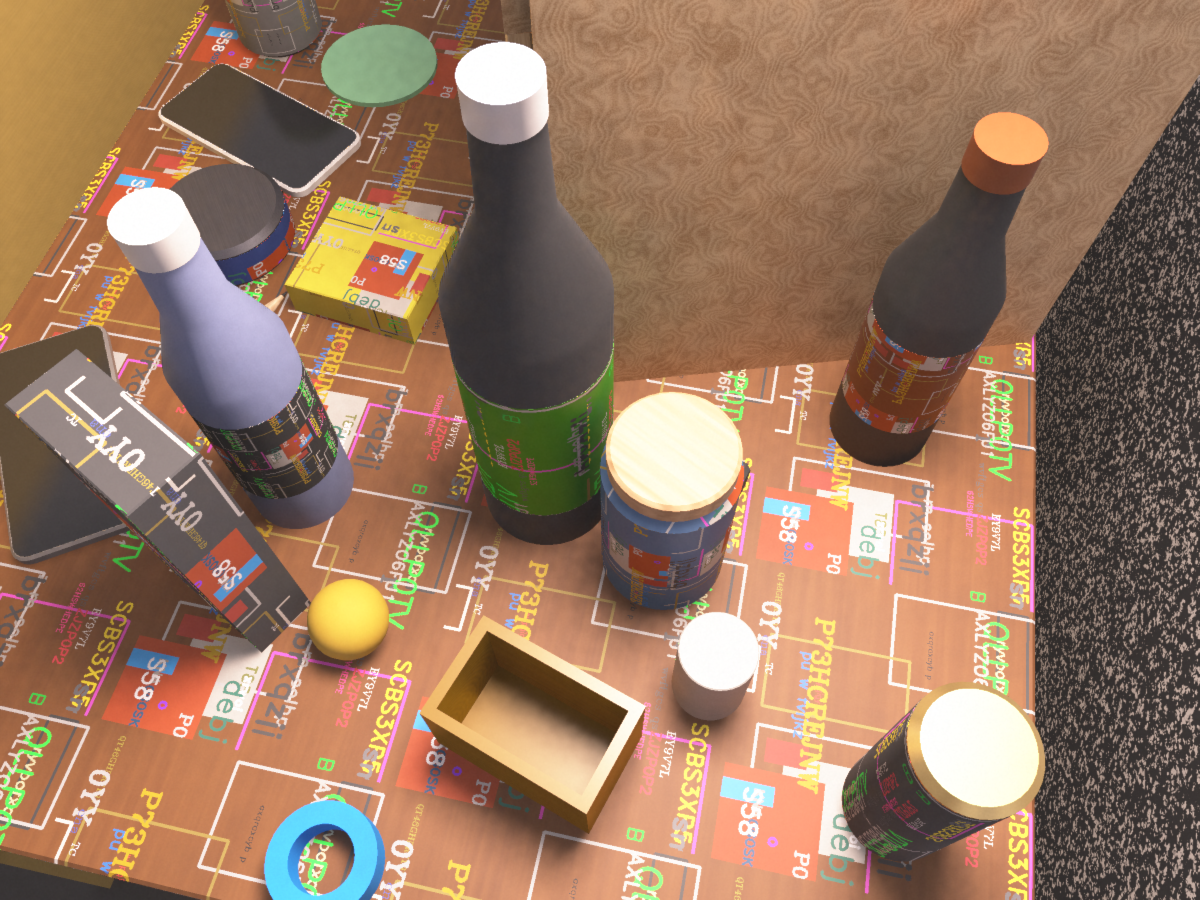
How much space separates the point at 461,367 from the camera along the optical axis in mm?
438

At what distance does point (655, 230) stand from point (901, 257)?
122mm

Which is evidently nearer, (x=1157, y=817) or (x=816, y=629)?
(x=816, y=629)

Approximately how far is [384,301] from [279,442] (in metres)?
0.155

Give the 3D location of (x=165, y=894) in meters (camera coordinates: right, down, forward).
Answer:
(-0.556, 0.569, 1.270)

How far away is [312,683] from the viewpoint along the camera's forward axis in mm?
535

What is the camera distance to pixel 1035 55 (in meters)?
0.435

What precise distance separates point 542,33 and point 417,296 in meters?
0.255

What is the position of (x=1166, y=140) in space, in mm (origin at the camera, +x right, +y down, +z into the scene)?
(534, -292, 936)

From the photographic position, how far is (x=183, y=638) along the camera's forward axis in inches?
21.56

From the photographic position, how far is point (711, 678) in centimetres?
47.6

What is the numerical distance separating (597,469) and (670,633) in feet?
0.336

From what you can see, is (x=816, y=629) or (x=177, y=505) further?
(x=816, y=629)

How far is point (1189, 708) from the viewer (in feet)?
2.326

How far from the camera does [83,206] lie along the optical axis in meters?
0.703

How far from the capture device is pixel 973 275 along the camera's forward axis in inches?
17.94

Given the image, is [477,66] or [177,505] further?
[177,505]
